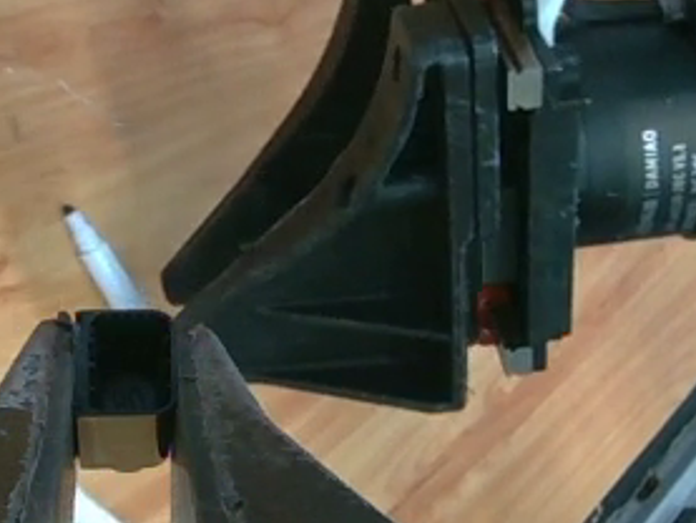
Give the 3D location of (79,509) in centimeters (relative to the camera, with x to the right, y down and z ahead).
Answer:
(-7.2, 6.7, 28.7)

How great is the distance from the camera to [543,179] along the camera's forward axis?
0.241 metres

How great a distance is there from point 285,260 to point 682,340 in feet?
1.341

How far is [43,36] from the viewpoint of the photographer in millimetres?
312

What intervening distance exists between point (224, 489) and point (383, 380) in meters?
0.193

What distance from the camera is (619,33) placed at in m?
0.258

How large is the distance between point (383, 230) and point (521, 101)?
46 millimetres

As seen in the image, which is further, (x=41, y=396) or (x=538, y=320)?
(x=538, y=320)

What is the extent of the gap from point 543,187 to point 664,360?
1.257 feet

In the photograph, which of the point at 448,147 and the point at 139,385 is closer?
the point at 139,385

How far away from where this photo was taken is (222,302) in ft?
0.892

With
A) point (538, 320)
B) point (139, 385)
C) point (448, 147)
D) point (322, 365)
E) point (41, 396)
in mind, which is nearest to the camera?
point (41, 396)

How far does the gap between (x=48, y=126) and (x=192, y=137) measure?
0.059 m

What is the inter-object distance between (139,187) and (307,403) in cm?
9.9

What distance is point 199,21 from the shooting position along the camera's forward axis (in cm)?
36.7

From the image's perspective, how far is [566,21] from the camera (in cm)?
26.0

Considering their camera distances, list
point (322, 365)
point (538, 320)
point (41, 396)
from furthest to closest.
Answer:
point (322, 365) > point (538, 320) > point (41, 396)

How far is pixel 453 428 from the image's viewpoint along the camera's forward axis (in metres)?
0.443

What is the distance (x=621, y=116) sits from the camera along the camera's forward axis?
0.826ft

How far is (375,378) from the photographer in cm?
28.3

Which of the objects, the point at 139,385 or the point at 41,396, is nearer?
the point at 41,396

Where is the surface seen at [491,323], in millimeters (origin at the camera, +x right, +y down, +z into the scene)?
(33, 15, 272)

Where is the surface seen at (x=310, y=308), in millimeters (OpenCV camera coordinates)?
(-10, 11, 270)
